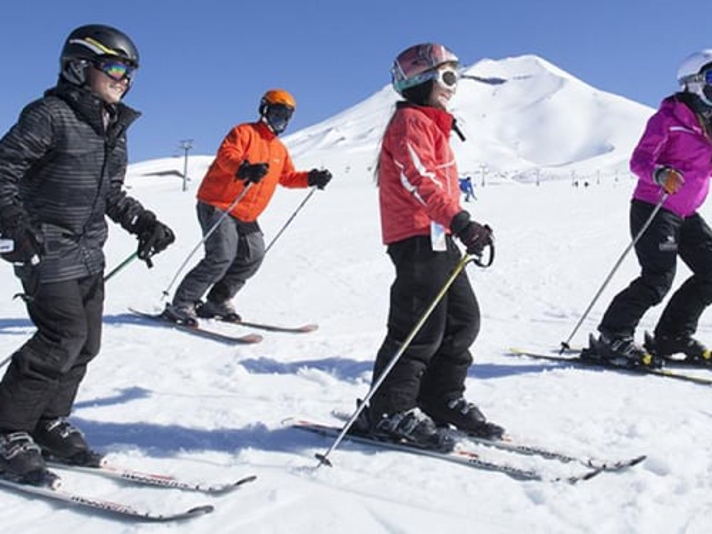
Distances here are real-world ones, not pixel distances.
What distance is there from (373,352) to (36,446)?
9.78ft

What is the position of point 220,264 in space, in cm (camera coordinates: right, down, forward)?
(-122, -3, 598)

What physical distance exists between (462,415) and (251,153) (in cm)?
343

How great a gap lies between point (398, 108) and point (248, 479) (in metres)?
1.85

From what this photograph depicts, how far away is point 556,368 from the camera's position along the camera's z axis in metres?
4.91

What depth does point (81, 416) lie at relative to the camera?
3.58m

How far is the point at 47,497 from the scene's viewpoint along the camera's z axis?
8.18 feet

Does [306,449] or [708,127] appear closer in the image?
[306,449]

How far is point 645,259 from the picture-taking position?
15.7 ft

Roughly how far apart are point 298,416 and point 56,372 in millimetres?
1364

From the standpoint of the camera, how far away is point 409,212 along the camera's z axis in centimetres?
323

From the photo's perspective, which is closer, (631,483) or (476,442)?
(631,483)

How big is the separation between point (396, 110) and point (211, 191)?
10.3 feet

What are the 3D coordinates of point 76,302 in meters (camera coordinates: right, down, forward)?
(-1.20, 0.15, 2.84)

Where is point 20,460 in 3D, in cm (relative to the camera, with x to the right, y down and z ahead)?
(-131, 76, 260)

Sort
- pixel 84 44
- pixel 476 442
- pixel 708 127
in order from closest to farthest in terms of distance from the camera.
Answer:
pixel 84 44 → pixel 476 442 → pixel 708 127

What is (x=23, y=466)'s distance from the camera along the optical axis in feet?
8.49

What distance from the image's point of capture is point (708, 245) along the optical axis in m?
4.82

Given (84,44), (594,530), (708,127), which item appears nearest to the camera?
(594,530)

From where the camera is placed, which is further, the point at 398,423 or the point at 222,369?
the point at 222,369

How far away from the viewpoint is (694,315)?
4.97m

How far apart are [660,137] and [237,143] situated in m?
3.37

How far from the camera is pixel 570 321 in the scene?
7.21 meters
